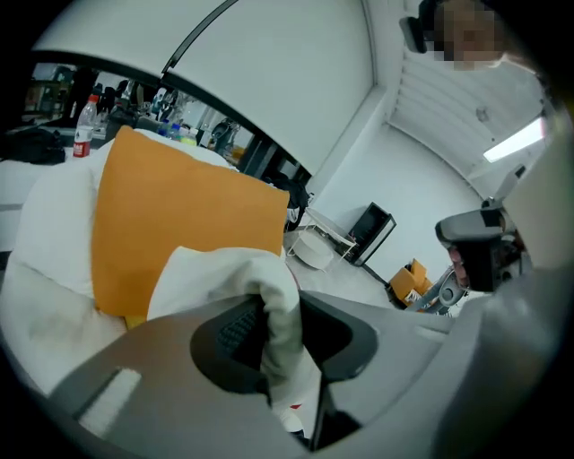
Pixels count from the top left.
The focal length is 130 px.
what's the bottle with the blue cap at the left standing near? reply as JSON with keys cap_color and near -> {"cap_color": "red, not blue", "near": "a dark bundle of fabric or a bag"}
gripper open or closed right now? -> It looks closed on a piece of white fabric.
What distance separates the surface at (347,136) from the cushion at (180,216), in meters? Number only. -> 1.96
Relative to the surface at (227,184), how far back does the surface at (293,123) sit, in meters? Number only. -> 0.58
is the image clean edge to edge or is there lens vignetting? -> There's heavy vignetting, with the corners going black.
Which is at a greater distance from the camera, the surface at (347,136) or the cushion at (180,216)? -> surface at (347,136)
